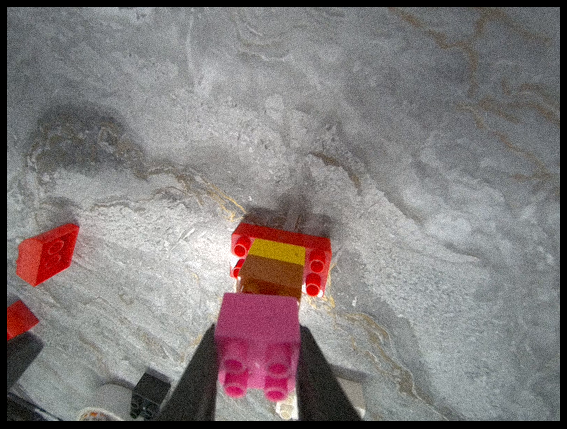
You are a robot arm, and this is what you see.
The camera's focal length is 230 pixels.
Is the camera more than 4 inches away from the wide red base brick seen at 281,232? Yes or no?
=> Yes.
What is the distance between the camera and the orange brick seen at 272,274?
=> About 4.9 inches.
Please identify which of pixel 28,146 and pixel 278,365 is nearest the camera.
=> Pixel 278,365.
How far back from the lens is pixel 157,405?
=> About 8.5 inches.
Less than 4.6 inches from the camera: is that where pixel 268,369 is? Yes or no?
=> Yes.
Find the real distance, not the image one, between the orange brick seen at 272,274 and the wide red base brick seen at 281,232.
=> About 1.6 inches.
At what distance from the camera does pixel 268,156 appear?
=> About 5.9 inches.
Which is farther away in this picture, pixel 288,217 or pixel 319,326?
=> Pixel 319,326.
